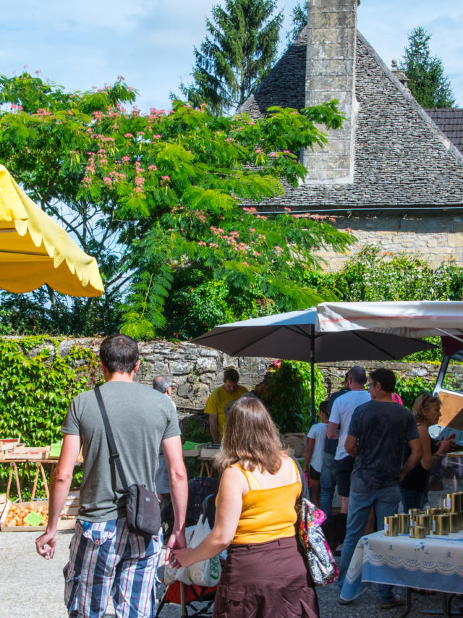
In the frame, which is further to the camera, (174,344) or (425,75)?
(425,75)

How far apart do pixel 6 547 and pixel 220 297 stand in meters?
6.92

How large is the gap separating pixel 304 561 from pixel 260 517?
0.39m

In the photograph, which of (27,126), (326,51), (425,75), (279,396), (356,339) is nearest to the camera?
(356,339)

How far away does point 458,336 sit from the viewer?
271 inches

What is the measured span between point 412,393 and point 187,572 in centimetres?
676

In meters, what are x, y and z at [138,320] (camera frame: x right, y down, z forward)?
(-1.56, 0.20, 10.70)

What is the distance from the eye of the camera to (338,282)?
15391 millimetres

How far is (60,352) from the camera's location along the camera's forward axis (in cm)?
940

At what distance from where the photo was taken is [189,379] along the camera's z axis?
9945mm

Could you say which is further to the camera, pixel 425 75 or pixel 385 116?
pixel 425 75

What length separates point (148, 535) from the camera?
306 cm

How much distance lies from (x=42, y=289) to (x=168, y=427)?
10478mm

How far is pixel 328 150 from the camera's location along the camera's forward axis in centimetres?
1634

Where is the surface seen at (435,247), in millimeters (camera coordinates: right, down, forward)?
(5077, -1537, 15820)

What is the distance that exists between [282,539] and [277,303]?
27.3ft

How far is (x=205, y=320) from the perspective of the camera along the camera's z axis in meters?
12.8

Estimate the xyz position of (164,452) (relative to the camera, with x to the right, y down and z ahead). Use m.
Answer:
(-0.34, 0.74, 3.27)

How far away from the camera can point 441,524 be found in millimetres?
4035

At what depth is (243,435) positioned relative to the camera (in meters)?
2.93

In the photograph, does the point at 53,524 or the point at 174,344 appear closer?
the point at 53,524

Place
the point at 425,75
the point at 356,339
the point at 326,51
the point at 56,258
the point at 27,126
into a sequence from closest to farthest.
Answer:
the point at 56,258 < the point at 356,339 < the point at 27,126 < the point at 326,51 < the point at 425,75

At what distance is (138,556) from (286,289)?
818 cm
